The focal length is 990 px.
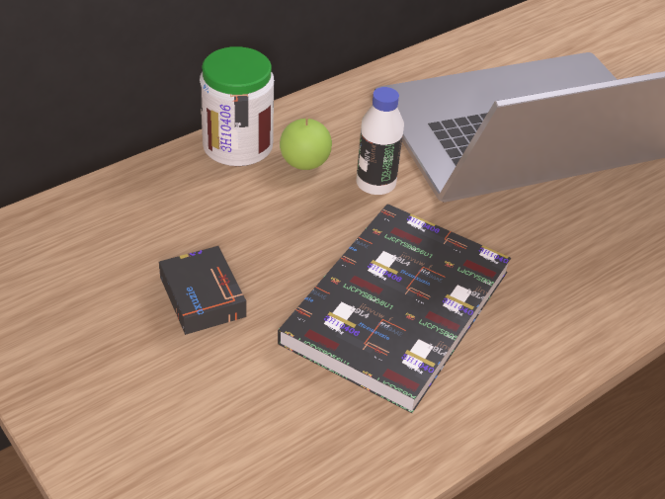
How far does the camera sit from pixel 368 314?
1042 millimetres

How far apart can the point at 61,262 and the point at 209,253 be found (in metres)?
0.169

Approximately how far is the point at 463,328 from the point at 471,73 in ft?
1.570

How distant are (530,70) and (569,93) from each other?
14.98 inches

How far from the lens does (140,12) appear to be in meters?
1.502

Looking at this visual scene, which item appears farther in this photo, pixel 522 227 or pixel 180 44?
pixel 180 44

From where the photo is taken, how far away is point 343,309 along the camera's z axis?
1.045 metres

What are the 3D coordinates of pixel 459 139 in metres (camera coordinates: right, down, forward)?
(0.165, -0.142, 1.279)

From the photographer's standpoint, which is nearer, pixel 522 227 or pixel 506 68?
pixel 522 227

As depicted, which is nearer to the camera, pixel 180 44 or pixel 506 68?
pixel 506 68

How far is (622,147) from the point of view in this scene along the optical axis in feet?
3.997

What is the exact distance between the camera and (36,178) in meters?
1.572

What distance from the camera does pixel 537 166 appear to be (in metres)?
1.193

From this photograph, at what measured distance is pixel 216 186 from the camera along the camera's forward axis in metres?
1.208

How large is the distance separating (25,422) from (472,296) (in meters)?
0.477

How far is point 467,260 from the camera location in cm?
110.8

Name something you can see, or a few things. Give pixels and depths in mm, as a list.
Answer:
- book (395, 306): 1052 mm
- box (203, 290): 1049 mm
- laptop (548, 122): 1082 mm
- jar (237, 106): 1164 mm

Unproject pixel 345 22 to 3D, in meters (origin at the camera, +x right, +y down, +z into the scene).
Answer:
(0.023, -0.415, 1.797)
